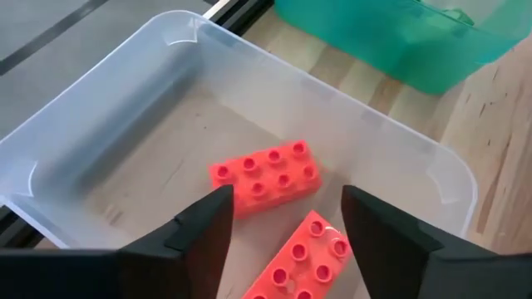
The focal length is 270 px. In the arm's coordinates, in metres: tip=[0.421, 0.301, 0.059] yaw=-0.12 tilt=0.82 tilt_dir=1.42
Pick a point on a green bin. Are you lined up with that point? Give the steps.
Green bin: at (427, 41)
Going straight down, the gripper lands at: (281, 230)
Offset right in the image: about 0.103 m
Offset up in the image: about 0.120 m
Image right, in the arm's axes = (cos(yaw), sin(yaw)) = (cos(-0.12), sin(-0.12)) = (0.993, -0.120)
Image up, in the arm's axes = (-sin(yaw), cos(yaw)) = (0.120, 0.993)
Move = offset right * image right + offset up * image up = 0.103 * (0.993, -0.120) + 0.120 * (0.120, 0.993) = (0.117, 0.107) m
Goal = tip + move = (0.421, 0.301) + (0.117, 0.107) = (0.538, 0.408) m
Distance to move = sqrt(0.117^2 + 0.107^2) = 0.159 m
Lined up (within 0.02 m)? 0.159 >= 0.02, so no
